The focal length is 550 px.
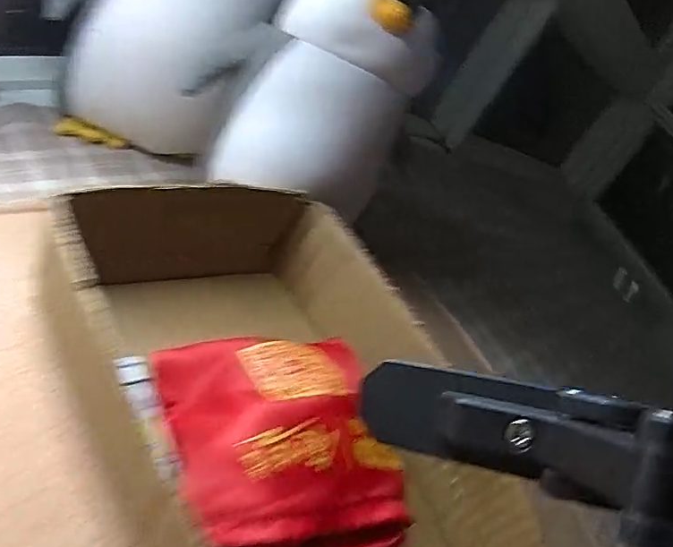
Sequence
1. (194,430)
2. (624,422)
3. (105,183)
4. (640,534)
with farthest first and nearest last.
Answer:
(105,183) > (194,430) > (624,422) > (640,534)

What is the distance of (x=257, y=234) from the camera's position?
34.3 centimetres

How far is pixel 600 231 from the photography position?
4.351ft

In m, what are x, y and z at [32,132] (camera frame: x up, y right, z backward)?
(0.124, -0.225, -0.378)

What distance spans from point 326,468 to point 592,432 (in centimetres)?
14.0

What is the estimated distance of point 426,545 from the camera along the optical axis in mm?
270

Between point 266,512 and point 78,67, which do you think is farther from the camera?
point 78,67

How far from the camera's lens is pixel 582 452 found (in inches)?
3.65

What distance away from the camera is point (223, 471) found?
196 mm

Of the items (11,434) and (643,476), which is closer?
(643,476)

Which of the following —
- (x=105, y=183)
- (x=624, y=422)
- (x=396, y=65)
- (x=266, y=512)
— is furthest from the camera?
(x=105, y=183)

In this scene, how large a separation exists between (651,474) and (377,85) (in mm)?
307

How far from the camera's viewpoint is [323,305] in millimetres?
347

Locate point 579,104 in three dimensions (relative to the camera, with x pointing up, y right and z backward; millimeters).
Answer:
(437, 603, -1215)

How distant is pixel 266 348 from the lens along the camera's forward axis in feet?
0.806

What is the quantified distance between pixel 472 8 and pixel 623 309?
565 millimetres

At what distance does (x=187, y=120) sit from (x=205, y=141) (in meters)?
0.025

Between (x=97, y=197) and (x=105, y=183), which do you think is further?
(x=105, y=183)

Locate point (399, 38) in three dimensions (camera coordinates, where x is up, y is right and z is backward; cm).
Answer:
(14.9, 4.7, -32.6)

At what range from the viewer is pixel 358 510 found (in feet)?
0.693

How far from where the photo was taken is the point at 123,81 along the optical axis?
37.5cm

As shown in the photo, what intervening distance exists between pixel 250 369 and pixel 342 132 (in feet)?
0.586

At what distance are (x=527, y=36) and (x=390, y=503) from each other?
31.71 inches
